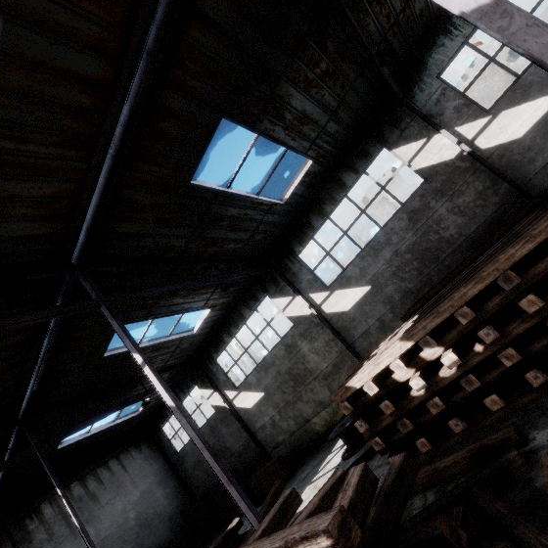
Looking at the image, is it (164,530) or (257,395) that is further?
(164,530)

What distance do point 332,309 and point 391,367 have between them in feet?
24.6

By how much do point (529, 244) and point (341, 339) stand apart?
9.02 metres

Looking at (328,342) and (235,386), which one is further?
(235,386)

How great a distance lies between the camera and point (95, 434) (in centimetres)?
1779

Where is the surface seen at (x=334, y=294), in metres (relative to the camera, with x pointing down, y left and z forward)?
(0.87, -2.58, 13.13)

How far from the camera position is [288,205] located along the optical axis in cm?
1245

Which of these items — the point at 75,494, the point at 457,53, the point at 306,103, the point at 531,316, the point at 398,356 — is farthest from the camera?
the point at 75,494

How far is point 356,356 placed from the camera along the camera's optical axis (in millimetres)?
12663

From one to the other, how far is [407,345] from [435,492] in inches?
93.6

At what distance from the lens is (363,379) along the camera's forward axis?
6361 mm

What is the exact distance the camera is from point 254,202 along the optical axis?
11030 mm

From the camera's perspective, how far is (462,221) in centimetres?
1029

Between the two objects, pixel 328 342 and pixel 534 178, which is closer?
pixel 534 178

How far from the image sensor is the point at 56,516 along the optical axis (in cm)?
1640

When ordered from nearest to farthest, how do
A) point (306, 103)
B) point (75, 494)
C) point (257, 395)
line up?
1. point (306, 103)
2. point (257, 395)
3. point (75, 494)

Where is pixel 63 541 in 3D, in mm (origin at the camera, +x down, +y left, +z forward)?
(13541, 10604, 15836)

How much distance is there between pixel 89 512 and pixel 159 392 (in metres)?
16.3

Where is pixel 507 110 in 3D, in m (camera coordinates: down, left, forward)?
(-4.94, -7.08, 9.33)

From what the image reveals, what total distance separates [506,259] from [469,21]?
3.26 meters

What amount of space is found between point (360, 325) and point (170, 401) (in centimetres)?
824

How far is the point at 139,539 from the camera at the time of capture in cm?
1735

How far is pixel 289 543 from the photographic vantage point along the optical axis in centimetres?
234
